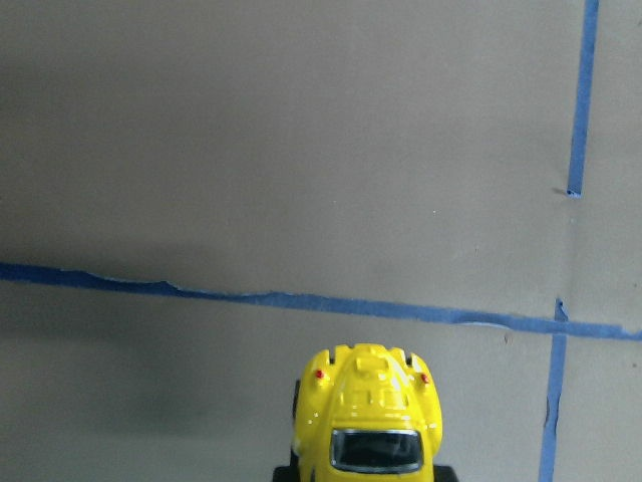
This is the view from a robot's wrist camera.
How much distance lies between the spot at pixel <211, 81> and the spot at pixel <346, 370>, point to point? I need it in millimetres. Looks like 191 mm.
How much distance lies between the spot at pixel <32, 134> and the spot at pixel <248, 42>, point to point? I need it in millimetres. Looks like 134 mm.
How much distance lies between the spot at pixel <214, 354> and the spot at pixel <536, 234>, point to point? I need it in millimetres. Looks like 217 mm.
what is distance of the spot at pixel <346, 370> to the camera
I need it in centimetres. It's about 17.1 cm away.
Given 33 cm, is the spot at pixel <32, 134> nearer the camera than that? Yes
